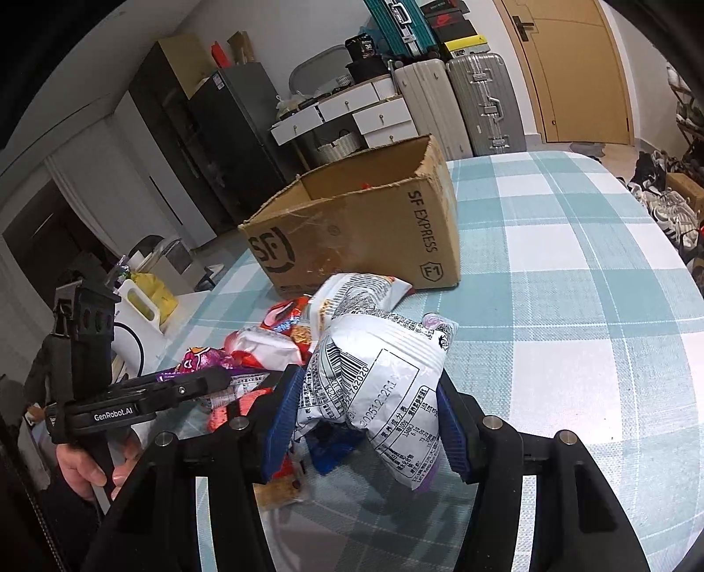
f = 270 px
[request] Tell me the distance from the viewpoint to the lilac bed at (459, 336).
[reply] I can't answer that: there isn't a lilac bed in the photo.
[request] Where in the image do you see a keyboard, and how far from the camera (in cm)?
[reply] This photo doesn't show any keyboard.
